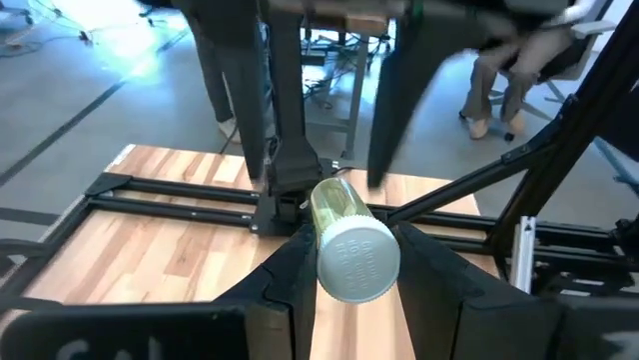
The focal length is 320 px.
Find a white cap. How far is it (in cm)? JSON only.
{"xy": [357, 256], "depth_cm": 9.5}
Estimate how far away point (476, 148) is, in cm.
212.5
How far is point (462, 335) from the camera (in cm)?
6.2
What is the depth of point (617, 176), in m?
2.010
